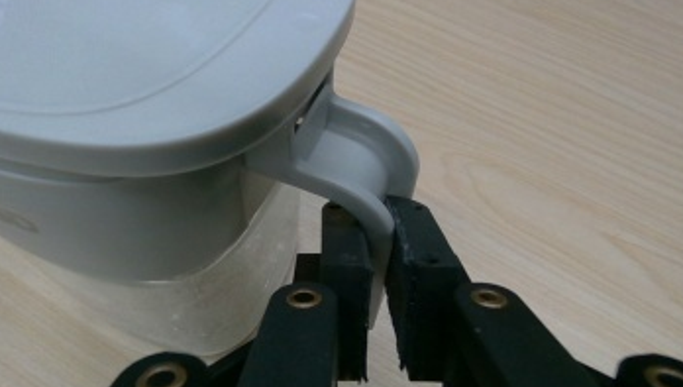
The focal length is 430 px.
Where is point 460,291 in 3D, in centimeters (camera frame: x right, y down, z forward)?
(2.0, 1.7, 7.3)

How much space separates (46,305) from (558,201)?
0.22 metres

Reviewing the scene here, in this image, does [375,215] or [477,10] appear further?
[477,10]

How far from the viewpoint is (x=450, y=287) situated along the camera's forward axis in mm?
76

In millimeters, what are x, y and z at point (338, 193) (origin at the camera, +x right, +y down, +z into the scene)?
(-1, 0, 89)

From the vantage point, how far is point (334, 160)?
94mm

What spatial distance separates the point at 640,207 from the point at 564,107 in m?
0.07

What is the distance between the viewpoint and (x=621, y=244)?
19.9cm

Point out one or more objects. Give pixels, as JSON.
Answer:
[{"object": "lid", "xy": [116, 57]}]

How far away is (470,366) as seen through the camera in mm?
64

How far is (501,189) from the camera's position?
208 mm

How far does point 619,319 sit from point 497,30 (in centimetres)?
19.1

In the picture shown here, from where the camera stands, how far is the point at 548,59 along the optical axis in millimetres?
272

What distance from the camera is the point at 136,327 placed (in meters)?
0.15

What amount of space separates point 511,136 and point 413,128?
0.05 metres

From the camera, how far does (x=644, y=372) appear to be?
0.06 metres

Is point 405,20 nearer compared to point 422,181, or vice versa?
point 422,181

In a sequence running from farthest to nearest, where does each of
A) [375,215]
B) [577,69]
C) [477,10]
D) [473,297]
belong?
[477,10] → [577,69] → [375,215] → [473,297]
